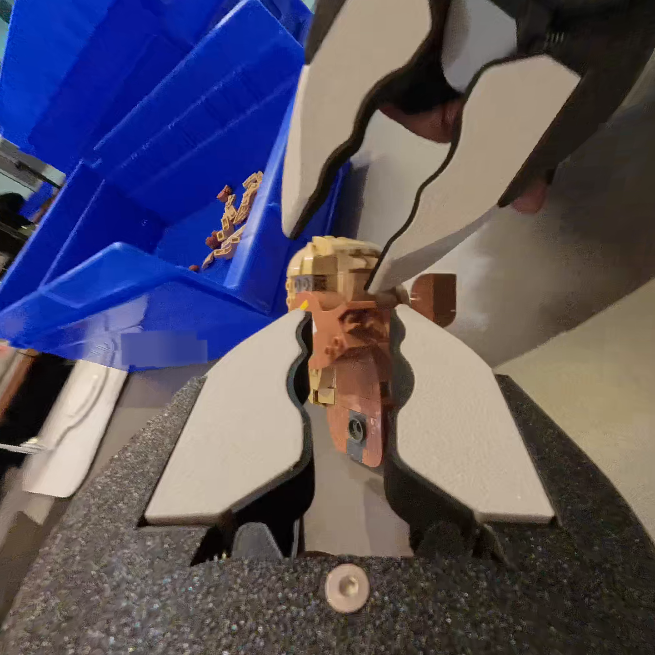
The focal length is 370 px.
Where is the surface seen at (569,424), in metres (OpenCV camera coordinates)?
(0.097, 0.039, 0.138)

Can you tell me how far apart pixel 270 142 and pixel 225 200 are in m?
0.08

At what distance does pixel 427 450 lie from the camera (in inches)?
2.83

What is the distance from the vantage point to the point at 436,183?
12.3 centimetres

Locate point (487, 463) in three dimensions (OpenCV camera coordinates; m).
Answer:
(0.032, 0.027, 0.068)

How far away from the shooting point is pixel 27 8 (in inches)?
12.11

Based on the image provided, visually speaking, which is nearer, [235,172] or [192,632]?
[192,632]

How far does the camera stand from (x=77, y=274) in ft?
0.62

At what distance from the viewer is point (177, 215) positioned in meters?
0.45

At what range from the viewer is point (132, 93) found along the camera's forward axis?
1.155 ft

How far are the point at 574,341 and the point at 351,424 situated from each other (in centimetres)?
10.5

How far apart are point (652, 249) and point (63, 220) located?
48.3 centimetres

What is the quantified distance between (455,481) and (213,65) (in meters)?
0.34

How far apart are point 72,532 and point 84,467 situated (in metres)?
0.38

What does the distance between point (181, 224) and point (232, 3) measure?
0.21 metres

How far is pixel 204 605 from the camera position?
0.05 m

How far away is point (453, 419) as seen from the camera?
0.08m

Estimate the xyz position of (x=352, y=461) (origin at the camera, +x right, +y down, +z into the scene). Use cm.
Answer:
(1.4, 7.2, 19.1)

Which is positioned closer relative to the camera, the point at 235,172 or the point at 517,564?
the point at 517,564

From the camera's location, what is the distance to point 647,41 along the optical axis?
10.0 cm
